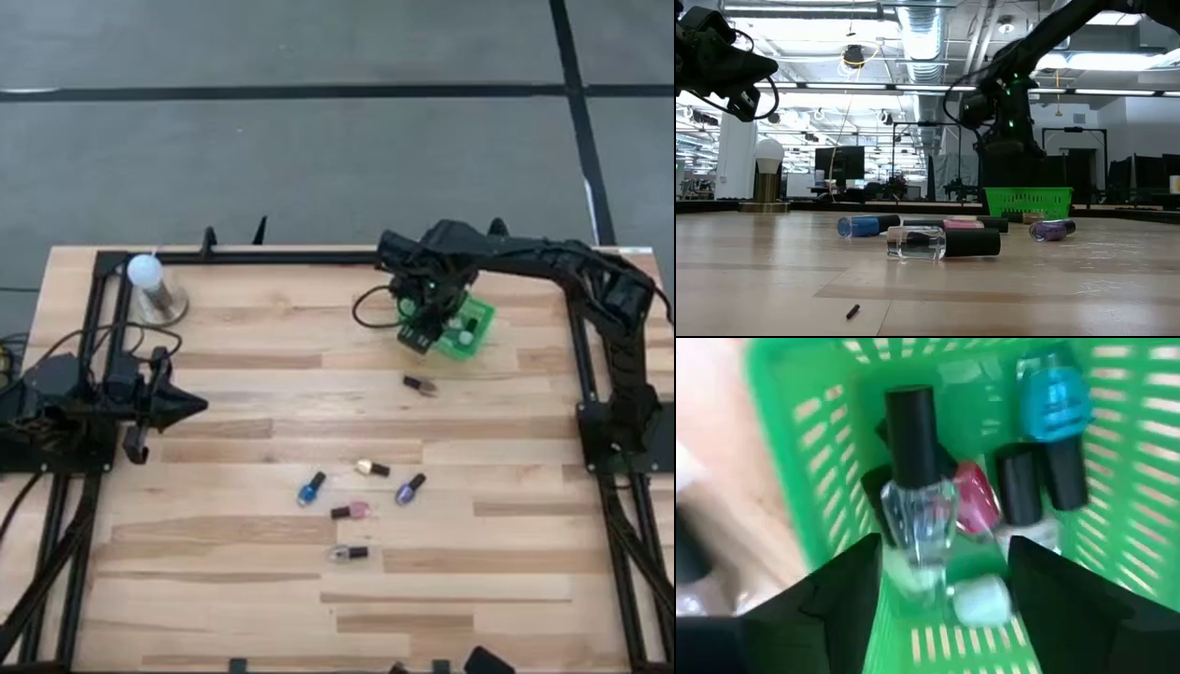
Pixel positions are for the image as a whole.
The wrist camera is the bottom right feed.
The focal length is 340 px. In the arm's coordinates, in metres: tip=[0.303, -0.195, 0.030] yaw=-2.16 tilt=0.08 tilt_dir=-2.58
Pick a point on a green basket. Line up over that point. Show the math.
Green basket: at (804, 480)
Spot straight below the gripper: (943, 536)
Gap right in the picture ≈ -0.037 m
Gap up in the picture ≈ 0.030 m
Picture right, in the arm's axes = (cos(yaw), sin(yaw)) = (cos(-2.16), sin(-2.16)) = (-0.556, -0.831)
Picture up, in the arm's axes = (-sin(yaw), cos(yaw)) = (0.831, -0.556)
Move = gap right × picture right + gap up × picture up = -0.037 × (-0.556, -0.831) + 0.030 × (0.831, -0.556) = (0.046, 0.014) m
Goal = tip + move = (0.303, -0.195) + (0.046, 0.014) = (0.349, -0.181) m
Length of the move = √(0.046² + 0.014²) = 0.048 m
Lined up before moving (within 0.02 m)? 0.048 ≥ 0.02, so no
